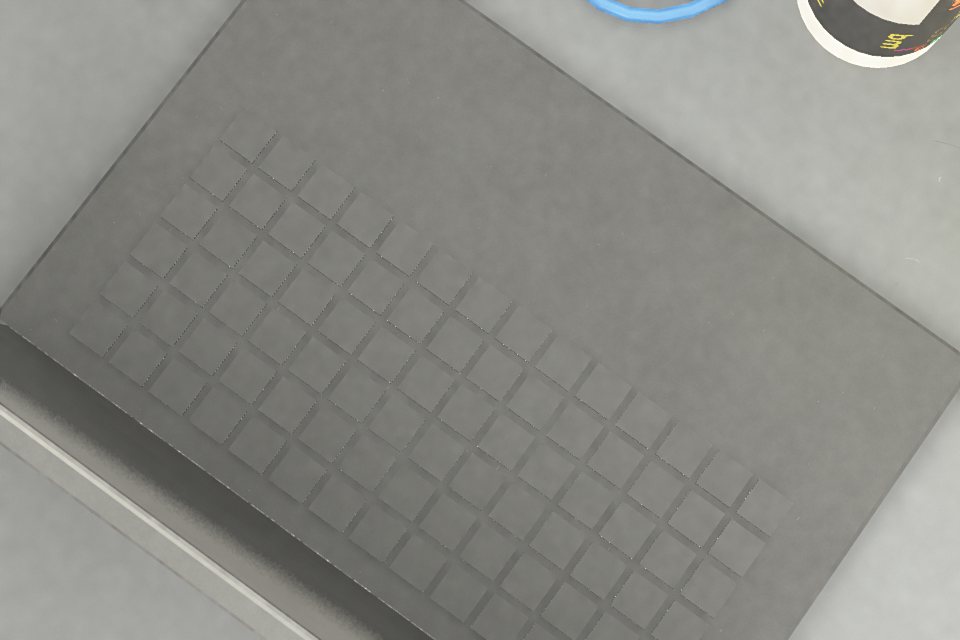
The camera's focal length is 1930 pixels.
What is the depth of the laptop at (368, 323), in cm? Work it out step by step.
True size ≈ 31.8 cm
Opposite edges: (124, 150), (796, 626)
Size in pixels = √((796 - 124)² + (626 - 150)²) = 824 px
Distance from the camera = focal length × true size / size in pixels = 1930 × 31.8 / 824 = 74.5 cm
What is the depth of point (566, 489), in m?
0.74
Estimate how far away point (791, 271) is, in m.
0.76
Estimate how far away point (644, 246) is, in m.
0.76
